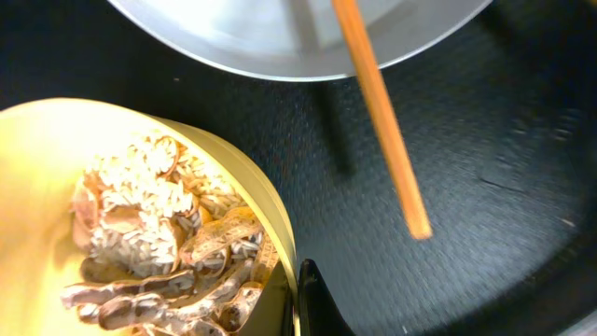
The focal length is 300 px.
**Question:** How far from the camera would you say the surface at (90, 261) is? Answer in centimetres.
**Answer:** 12.8cm

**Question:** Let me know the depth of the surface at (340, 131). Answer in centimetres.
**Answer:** 13.6cm

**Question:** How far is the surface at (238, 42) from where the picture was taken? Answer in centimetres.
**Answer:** 12.3cm

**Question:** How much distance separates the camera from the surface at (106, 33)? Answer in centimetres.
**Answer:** 12.7cm

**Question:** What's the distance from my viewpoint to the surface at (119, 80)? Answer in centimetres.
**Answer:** 13.1cm

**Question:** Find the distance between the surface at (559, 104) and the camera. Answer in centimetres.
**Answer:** 13.2cm

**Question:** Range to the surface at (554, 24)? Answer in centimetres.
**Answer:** 12.5cm

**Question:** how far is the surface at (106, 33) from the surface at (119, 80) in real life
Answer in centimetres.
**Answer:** 2.0cm

